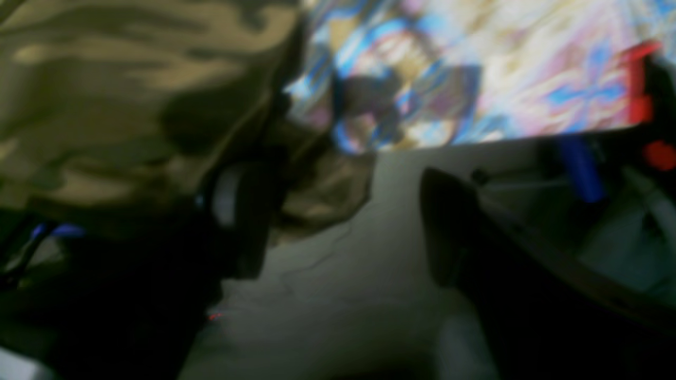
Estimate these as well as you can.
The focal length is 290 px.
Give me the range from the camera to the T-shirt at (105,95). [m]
About 0.122 metres.
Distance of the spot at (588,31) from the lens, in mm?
About 162 millimetres.
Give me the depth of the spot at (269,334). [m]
About 0.252 metres.
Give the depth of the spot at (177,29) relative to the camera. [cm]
About 11.9 centimetres.
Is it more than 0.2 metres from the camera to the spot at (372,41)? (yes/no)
No.
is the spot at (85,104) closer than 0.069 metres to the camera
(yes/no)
No.
